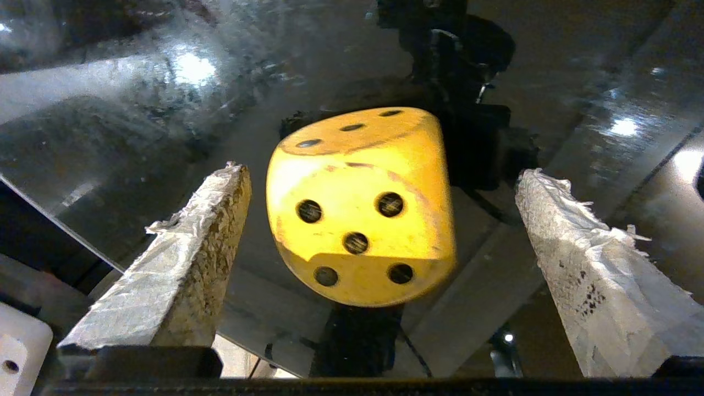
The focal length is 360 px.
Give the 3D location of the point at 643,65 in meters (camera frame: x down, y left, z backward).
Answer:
(-0.042, -0.091, -0.108)

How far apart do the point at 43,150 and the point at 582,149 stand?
0.731 feet

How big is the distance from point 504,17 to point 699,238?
108 millimetres

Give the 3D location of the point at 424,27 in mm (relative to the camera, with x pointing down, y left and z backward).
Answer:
(-56, -24, -114)

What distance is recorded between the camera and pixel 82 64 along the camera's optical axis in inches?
5.45

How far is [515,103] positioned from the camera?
0.120 m

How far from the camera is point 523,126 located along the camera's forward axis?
12.2 cm

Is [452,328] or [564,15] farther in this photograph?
[452,328]

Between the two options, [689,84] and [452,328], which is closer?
[689,84]

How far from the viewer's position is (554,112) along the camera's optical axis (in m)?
0.119

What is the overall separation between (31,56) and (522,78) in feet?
0.609

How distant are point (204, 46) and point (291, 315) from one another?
127 millimetres

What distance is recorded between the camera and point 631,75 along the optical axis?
0.110m

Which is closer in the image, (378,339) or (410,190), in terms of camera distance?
(410,190)

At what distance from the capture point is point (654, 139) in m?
0.117

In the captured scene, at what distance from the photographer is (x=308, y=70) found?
126 millimetres

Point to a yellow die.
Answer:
[360,209]

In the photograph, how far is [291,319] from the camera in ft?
0.592
